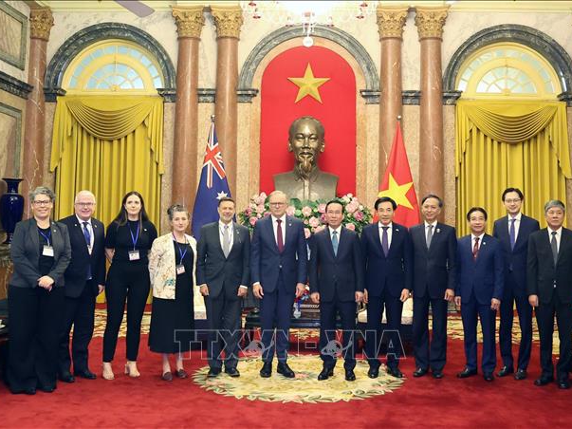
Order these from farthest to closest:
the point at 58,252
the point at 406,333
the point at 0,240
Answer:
the point at 0,240 > the point at 406,333 > the point at 58,252

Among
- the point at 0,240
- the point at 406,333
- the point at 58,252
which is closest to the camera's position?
the point at 58,252

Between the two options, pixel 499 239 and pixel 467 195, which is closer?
pixel 499 239

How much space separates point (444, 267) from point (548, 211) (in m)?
0.89

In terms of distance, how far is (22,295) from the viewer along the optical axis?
3748mm

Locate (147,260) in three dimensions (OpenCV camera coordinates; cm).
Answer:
(-108, 36, 424)

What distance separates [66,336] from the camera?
415cm

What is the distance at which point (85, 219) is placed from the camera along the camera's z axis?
420 cm

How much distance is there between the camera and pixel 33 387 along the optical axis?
12.4 ft

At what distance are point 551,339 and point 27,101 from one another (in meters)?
7.72

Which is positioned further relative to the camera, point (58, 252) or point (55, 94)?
point (55, 94)

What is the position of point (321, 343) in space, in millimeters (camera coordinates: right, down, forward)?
(270, 988, 4185)

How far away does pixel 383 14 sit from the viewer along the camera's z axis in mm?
8183

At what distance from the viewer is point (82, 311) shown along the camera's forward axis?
4.24m

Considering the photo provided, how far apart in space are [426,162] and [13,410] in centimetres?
630

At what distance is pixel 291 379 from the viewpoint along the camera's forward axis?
4183 mm

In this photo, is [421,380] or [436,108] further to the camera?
[436,108]

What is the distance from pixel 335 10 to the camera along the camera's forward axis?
8.41 metres

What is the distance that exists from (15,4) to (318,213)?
584 cm

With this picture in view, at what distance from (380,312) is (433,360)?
0.57 metres

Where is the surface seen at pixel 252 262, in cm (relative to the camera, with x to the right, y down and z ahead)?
(-26, 37, 422)

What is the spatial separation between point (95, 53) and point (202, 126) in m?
2.16

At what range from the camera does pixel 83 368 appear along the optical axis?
13.8ft
